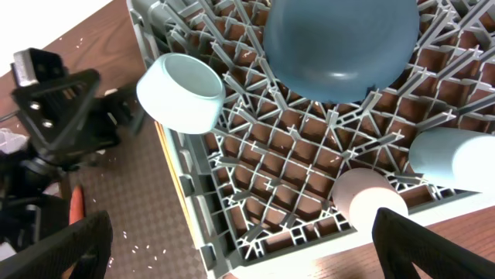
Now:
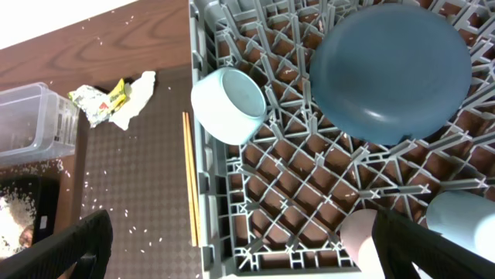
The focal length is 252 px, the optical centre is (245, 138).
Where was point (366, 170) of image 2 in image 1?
[344, 132]
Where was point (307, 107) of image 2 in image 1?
[272, 84]
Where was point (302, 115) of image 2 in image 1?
[270, 93]
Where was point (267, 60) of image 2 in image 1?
[219, 47]
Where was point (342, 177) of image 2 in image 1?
[321, 144]
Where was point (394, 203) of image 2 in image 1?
[377, 156]
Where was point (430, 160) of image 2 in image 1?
[402, 105]
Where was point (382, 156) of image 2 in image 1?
[356, 114]
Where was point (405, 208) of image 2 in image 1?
[389, 158]
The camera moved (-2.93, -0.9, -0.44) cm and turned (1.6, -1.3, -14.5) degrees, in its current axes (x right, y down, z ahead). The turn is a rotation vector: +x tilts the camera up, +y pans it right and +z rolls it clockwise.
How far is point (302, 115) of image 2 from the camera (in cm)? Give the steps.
Match in image 1: (270, 93)
Lens distortion: small
With the camera's turn undone = (270, 93) rotated by (-1.6, 1.3, 14.5) degrees = (285, 108)
Parallax in x = 285 - 302 = -17 px
Pixels from centre = 285 - 245 = 40 px
Depth = (focal length * move right - pixels from centre * move ahead) / parallax = (252 * (-2.93) - 40 * (-0.44)) / (-17) = (-738.36 - (-17.6)) / (-17) = -720.76 / (-17) = 42.4 cm
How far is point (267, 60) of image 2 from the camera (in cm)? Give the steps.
Match in image 1: (219, 47)
Lens distortion: small
With the camera's turn undone = (219, 47) rotated by (-1.6, 1.3, 14.5) degrees = (247, 52)
Parallax in x = 247 - 267 = -20 px
Pixels from centre = 247 - 245 = 2 px
Depth = (focal length * move right - pixels from centre * move ahead) / parallax = (252 * (-2.93) - 2 * (-0.44)) / (-20) = (-738.36 - (-0.88)) / (-20) = -737.48 / (-20) = 36.9 cm
